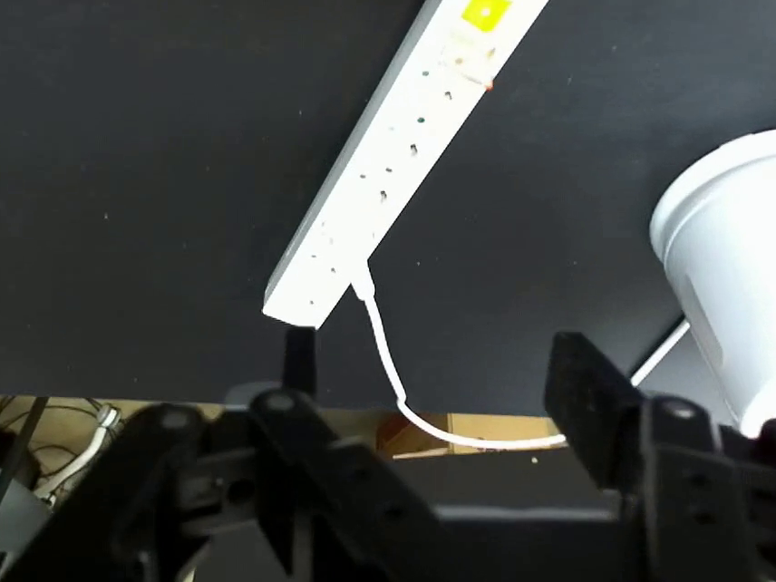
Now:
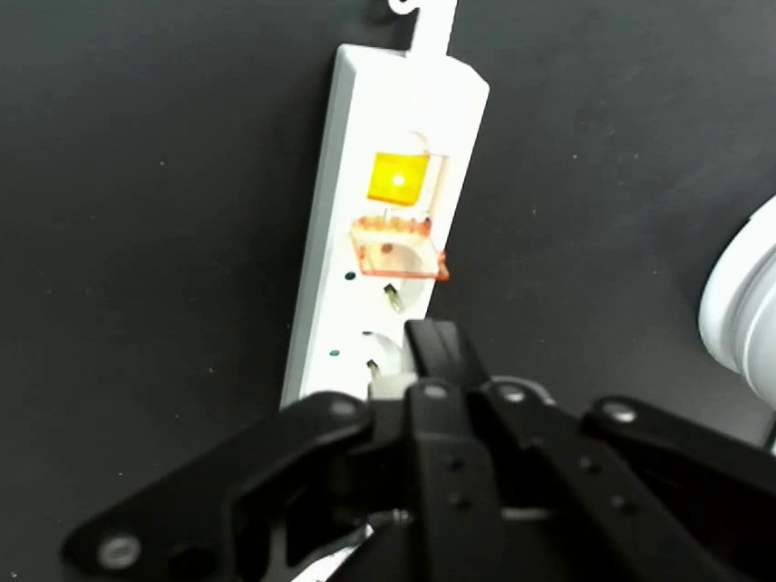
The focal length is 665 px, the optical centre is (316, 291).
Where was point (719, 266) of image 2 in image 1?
[683, 175]
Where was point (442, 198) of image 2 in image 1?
[508, 36]
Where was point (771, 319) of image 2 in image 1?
[695, 219]
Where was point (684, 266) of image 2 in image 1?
[659, 165]
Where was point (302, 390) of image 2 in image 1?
[354, 153]
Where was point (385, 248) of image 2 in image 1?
[458, 61]
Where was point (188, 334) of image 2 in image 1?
[294, 78]
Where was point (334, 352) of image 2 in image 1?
[391, 128]
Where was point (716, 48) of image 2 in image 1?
[746, 2]
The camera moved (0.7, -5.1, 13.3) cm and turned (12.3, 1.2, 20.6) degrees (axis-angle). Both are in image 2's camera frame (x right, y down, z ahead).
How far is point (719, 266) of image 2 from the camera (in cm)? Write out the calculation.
In image 1: (683, 175)
Lens distortion: small
Without the rotation = (683, 175) rotated by (-12.3, -1.2, -20.6) degrees = (617, 203)
Disparity in x = 617 - 719 = -102 px
Pixels from centre = 617 - 316 = 301 px
Depth = (focal length * move right - pixels from centre * move ahead) / disparity = (665 * 0.7 - 301 * 13.3) / (-102) = (465.5 - 4003.3) / (-102) = -3537.8 / (-102) = 34.7 cm
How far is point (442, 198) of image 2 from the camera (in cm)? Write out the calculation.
In image 1: (508, 36)
Lens distortion: small
Without the rotation = (508, 36) rotated by (-12.3, -1.2, -20.6) degrees = (411, 143)
Disparity in y = 143 - 198 = -55 px
Pixels from centre = 143 - 291 = -148 px
Depth = (focal length * move down - pixels from centre * move ahead) / disparity = (665 * (-5.1) - (-148) * 13.3) / (-55) = (-3391.5 - (-1968.4)) / (-55) = -1423.1 / (-55) = 25.9 cm
